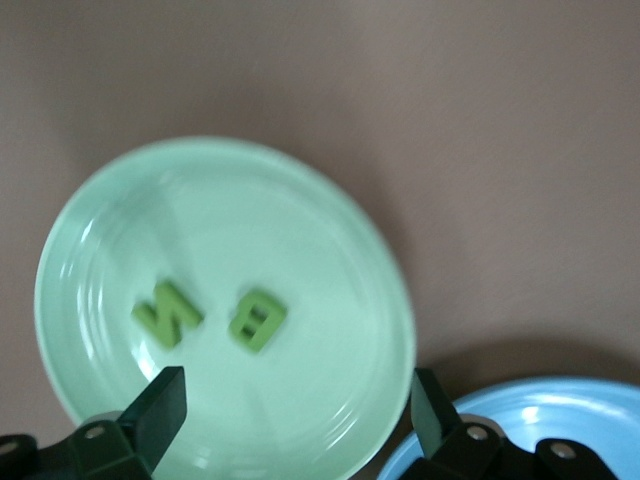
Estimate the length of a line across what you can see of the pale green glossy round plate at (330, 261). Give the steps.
Real size ≈ 19.4 cm
Edge pixels: (34, 308), (411, 308)
Size in pixels = 411 − 34 = 377 px
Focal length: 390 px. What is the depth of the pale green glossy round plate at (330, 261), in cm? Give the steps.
Distance from the camera = focal length × real size / size in pixels = 390 × 19.4 / 377 = 20.1 cm
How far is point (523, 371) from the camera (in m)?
0.20
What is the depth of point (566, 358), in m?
0.20
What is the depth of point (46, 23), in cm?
19.9
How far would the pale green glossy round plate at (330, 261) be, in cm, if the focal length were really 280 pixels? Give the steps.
Distance from the camera = focal length × real size / size in pixels = 280 × 19.4 / 377 = 14.4 cm
